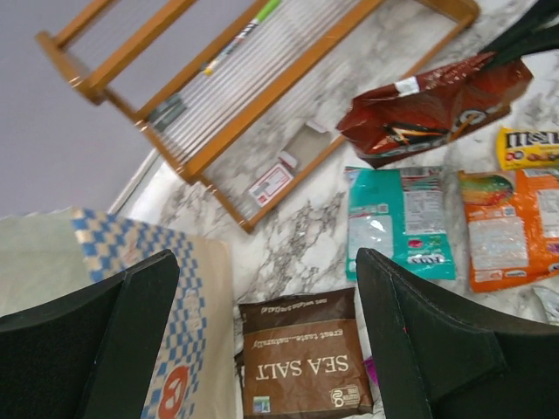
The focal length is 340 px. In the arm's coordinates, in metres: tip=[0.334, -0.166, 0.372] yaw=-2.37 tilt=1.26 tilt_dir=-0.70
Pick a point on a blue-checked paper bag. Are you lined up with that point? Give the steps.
Blue-checked paper bag: pixel (98, 244)
Where the gripper would land if lowered vertically: (348, 315)
Gap right in the image ≈ -0.164 m
Gap up in the image ≈ 0.038 m
Image right, in the arm's axes = (cos(yaw), sin(yaw)) = (cos(-2.37), sin(-2.37)) = (-0.717, -0.697)
Image up, in the arm's axes = (-sin(yaw), cos(yaw)) = (0.697, -0.717)
Move = gap right × image right + gap up × image up = -0.164 × (-0.717, -0.697) + 0.038 × (0.697, -0.717) = (0.144, 0.087) m
Goal = tip + move = (0.334, -0.166) + (0.144, 0.087) = (0.478, -0.079) m
Distance to move = √(0.144² + 0.087²) = 0.168 m
Lined up (within 0.02 m)? 0.168 ≥ 0.02, so no
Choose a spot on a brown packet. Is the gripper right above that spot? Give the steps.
Brown packet: pixel (306, 373)
Where the gripper would land if lowered vertically: (348, 315)
Gap right in the image ≈ -0.056 m
Gap up in the image ≈ -0.069 m
Image right, in the arm's axes = (cos(yaw), sin(yaw)) = (cos(-2.37), sin(-2.37)) = (-0.717, -0.697)
Image up, in the arm's axes = (-sin(yaw), cos(yaw)) = (0.697, -0.717)
Move = gap right × image right + gap up × image up = -0.056 × (-0.717, -0.697) + (-0.069) × (0.697, -0.717) = (-0.008, 0.089) m
Goal = tip + move = (0.334, -0.166) + (-0.008, 0.089) = (0.326, -0.077) m
Distance to move = √((-0.008)² + 0.089²) = 0.089 m
Lined up (within 0.02 m)? 0.089 ≥ 0.02, so no
